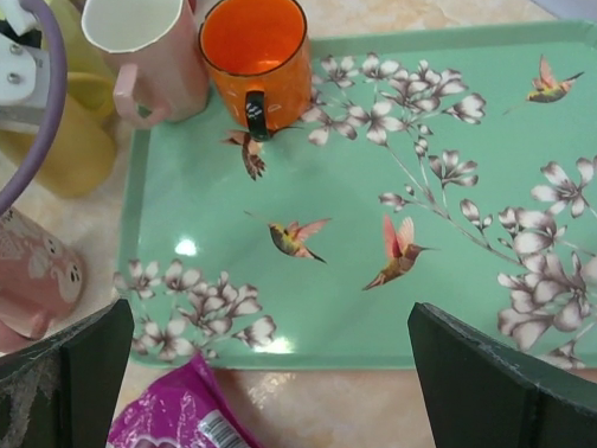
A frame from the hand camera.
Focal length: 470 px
Which way does the white barcode have to go in the picture to reach the pink ghost-print mug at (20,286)? Up or down? Answer: up
From the viewpoint of the camera, is the white barcode to the right or left of the pink ghost-print mug? Answer: right
Which way, up or down in the image, would the teal tray at (532,194) have to slide to end up at the white barcode? Answer: down
If we moved the teal tray at (532,194) instead of the camera, which way sideways would it need to go to be horizontally centred in the photo? Answer: left
